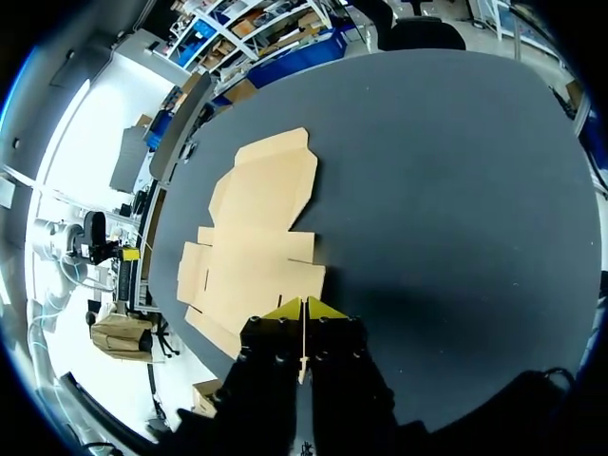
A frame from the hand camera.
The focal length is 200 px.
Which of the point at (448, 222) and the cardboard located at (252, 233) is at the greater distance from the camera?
the cardboard located at (252, 233)
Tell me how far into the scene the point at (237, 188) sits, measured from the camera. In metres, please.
0.370 m
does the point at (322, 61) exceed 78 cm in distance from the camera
yes
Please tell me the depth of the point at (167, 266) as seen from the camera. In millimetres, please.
492 mm
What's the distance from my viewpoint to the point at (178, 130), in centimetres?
150.1 cm
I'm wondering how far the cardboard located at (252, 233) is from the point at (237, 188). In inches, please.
4.4 in
